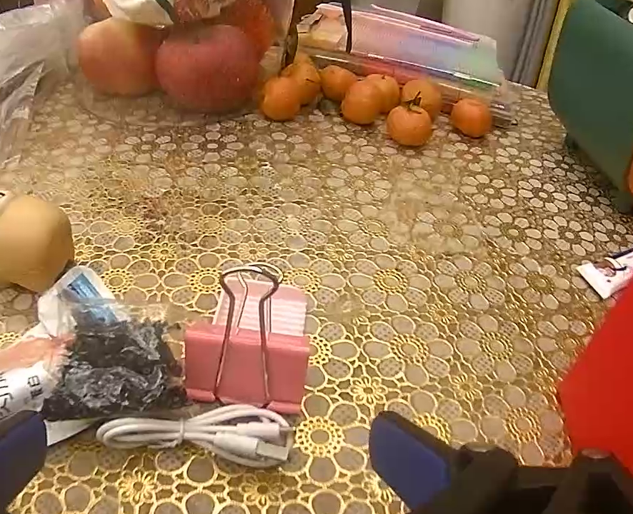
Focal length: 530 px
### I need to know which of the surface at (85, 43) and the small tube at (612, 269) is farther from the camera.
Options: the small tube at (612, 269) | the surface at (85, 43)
the surface at (85, 43)

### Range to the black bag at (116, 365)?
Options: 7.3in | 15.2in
7.3in

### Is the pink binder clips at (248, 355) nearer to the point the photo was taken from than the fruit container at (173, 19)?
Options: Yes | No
Yes

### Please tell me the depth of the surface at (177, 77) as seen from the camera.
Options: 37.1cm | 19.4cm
37.1cm

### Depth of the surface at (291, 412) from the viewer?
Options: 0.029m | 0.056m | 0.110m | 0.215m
0.215m

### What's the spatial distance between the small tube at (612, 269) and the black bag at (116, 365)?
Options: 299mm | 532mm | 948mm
299mm

